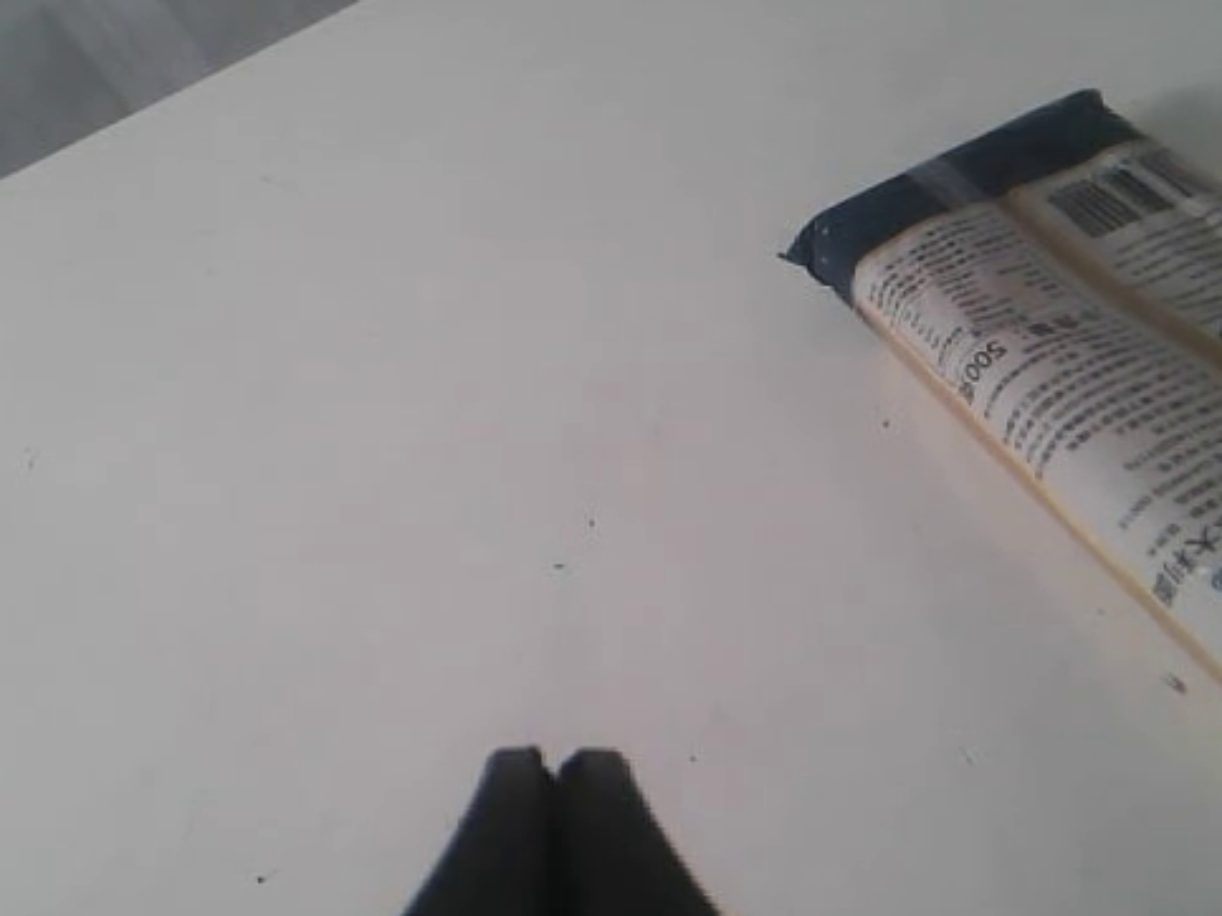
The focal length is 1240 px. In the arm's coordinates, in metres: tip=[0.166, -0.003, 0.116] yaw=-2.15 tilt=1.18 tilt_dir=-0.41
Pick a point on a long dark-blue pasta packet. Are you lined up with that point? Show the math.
Long dark-blue pasta packet: at (1124, 388)
Spot straight below the gripper: below the image
Offset right in the image ≈ 0.088 m
Offset up in the image ≈ 0.132 m
Image right, in the arm's axes = (cos(yaw), sin(yaw)) = (cos(-2.15), sin(-2.15)) = (-0.547, -0.837)
Image up, in the arm's axes = (-sin(yaw), cos(yaw)) = (0.837, -0.547)
Move = offset right * image right + offset up * image up = 0.088 * (-0.547, -0.837) + 0.132 * (0.837, -0.547) = (0.062, -0.146) m
Goal = tip + move = (0.166, -0.003) + (0.062, -0.146) = (0.228, -0.149) m
Length of the move = sqrt(0.062^2 + (-0.146)^2) = 0.159 m
Lined up (within 0.02 m)? 0.159 >= 0.02, so no
